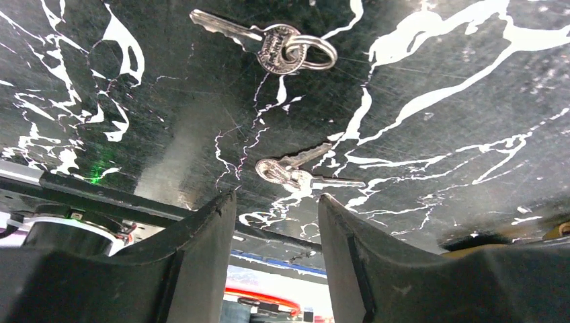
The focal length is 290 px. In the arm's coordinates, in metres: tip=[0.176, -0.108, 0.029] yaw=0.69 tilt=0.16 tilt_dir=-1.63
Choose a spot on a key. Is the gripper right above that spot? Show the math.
Key: at (309, 182)
Spot straight below the gripper: (278, 174)
Gap right in the image ≈ 0.018 m
Gap up in the image ≈ -0.005 m
Image right, in the arm's axes = (cos(yaw), sin(yaw)) = (cos(0.69), sin(0.69)) = (0.771, 0.637)
Image up, in the arm's axes = (-sin(yaw), cos(yaw)) = (-0.637, 0.771)
Move = gap right * image right + gap up * image up = 0.018 * (0.771, 0.637) + (-0.005) * (-0.637, 0.771) = (0.017, 0.008) m
Target = tip + move = (0.176, -0.108) + (0.017, 0.008) = (0.193, -0.100) m
Length of the move = sqrt(0.017^2 + 0.008^2) = 0.019 m
Lined up (within 0.02 m)? 0.019 < 0.02, so yes
